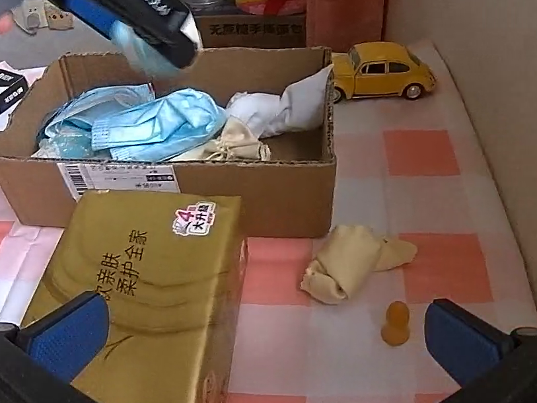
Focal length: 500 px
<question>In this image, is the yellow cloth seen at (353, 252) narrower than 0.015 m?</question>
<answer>No</answer>
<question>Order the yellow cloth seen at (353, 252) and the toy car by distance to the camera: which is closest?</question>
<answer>The yellow cloth</answer>
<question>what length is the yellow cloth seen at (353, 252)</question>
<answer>Approx. 0.054 m</answer>
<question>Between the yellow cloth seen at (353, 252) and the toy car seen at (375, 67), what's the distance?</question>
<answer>Approx. 0.212 m</answer>
